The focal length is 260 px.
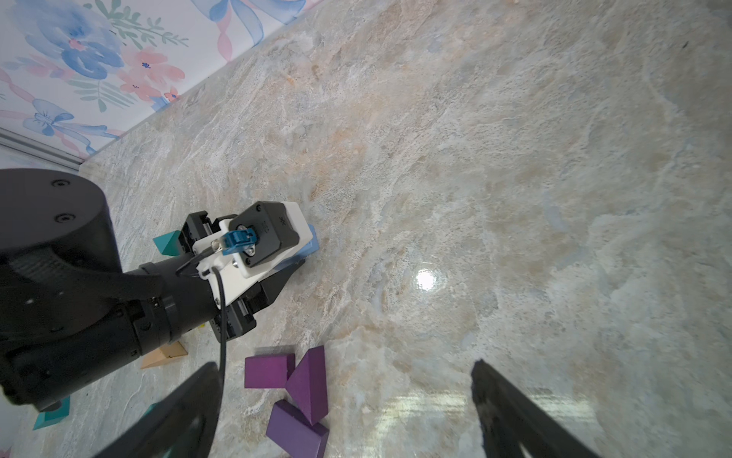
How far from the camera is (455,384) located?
0.209 metres

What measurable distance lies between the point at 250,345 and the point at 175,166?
0.353 metres

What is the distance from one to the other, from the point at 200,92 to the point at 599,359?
0.646 metres

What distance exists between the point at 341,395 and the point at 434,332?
107mm

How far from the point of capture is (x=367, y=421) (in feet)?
0.761

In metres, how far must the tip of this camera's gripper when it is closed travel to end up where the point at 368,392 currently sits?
0.170

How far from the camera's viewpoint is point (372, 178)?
0.287 metres

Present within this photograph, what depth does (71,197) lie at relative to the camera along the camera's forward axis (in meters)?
0.125

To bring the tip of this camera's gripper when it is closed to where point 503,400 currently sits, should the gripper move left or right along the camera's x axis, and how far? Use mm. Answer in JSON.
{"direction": "right", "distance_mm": 45}

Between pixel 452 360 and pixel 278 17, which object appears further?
pixel 278 17

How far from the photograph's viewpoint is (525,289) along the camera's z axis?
0.203 meters

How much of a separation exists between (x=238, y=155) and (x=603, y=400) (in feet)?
1.518

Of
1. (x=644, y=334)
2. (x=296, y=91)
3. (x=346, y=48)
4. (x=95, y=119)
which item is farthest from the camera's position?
(x=95, y=119)

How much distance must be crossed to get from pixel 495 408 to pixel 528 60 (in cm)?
28.6

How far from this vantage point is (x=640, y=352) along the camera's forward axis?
0.169m

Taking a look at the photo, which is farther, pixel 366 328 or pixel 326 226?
pixel 326 226

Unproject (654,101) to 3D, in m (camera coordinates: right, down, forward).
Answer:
(0.232, -0.090, 0.195)

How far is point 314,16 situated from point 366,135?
9.25 inches

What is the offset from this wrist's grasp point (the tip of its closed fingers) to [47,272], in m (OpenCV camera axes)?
(-0.133, -0.033, 0.017)

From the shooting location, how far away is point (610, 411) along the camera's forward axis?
0.169m

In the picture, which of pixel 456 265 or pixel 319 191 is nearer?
pixel 456 265

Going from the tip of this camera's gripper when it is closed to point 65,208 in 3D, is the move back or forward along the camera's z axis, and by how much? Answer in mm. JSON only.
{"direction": "forward", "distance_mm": 24}

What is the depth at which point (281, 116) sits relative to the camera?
37.6cm

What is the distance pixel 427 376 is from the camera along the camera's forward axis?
220 millimetres

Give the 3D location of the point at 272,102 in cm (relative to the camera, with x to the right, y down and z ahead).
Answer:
(-11.9, -18.0, 39.3)

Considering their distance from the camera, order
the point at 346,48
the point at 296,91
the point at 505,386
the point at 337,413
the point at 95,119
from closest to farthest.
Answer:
the point at 505,386 → the point at 337,413 → the point at 346,48 → the point at 296,91 → the point at 95,119

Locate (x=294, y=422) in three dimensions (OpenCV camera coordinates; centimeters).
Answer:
(-5.3, 17.4, 24.7)
